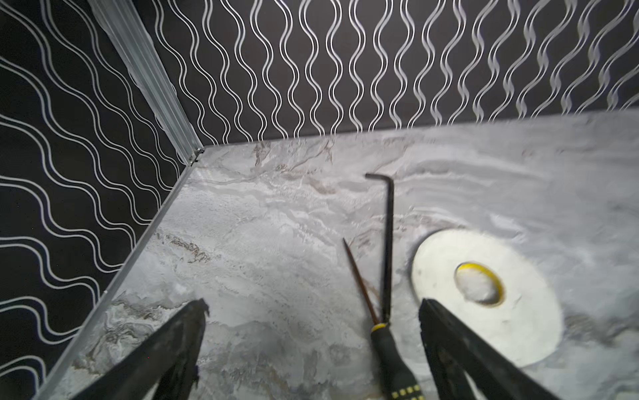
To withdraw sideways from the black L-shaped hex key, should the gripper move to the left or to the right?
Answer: Left
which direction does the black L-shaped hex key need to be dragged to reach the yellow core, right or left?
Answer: Right
